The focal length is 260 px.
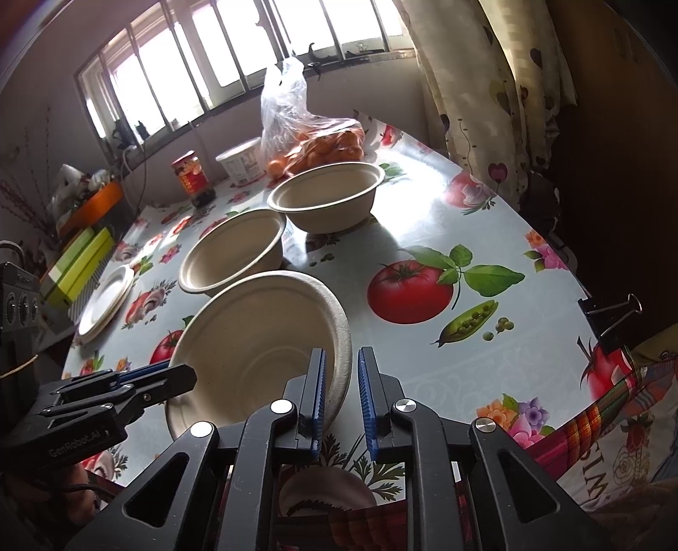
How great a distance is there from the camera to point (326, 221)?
0.244 meters

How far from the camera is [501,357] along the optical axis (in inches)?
5.48

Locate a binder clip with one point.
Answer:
(609, 315)

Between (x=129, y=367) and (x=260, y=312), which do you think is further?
(x=129, y=367)

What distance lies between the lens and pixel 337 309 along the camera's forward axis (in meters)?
0.133

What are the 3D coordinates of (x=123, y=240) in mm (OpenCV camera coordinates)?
(-587, -130, 525)

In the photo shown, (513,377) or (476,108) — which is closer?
(513,377)

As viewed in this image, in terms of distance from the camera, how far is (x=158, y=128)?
22.95 inches

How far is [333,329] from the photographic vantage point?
0.130 meters

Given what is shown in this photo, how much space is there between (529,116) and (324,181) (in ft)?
2.447

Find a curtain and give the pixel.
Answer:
(487, 84)

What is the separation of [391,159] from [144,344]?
1.539 feet

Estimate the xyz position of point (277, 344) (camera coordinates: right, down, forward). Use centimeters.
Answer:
(-4.4, 4.1, 18.0)

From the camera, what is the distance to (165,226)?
0.567 meters

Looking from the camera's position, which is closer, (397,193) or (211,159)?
(397,193)

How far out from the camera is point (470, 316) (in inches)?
6.60

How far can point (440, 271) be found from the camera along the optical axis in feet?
0.674

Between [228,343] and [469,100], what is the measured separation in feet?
1.832

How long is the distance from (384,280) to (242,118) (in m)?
0.698
